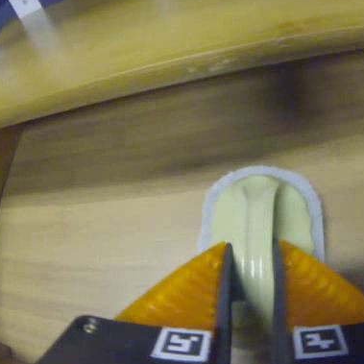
Query: Is the gap between the camera and the spot at pixel (x=19, y=266) smaller than 500 millimetres? True or false?
Result: True
Query: Say how far the spot at pixel (x=360, y=218) is from the spot at pixel (x=161, y=31). Give it in millimeters. No need to be exact. Leave out the unit.
Result: 174
Query: Depth reading at the spot at pixel (x=278, y=248)? Give it in millimeters. No need to be exact. Leave out the unit.
Result: 137
Query: What's the distance between the spot at pixel (x=19, y=266) and the spot at pixel (x=278, y=248)? Give it in millimeters. No need to be exact. Leave out the unit.
Result: 221
Query: From where this photo was taken, how far away is the spot at pixel (x=54, y=39)? Give it in millimeters. No need to be exact. Leave out the unit.
Result: 188
